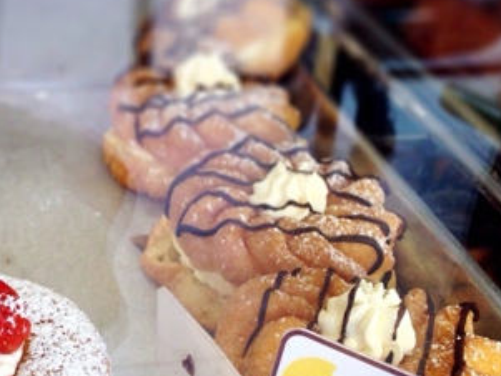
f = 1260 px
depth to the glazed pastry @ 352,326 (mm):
354
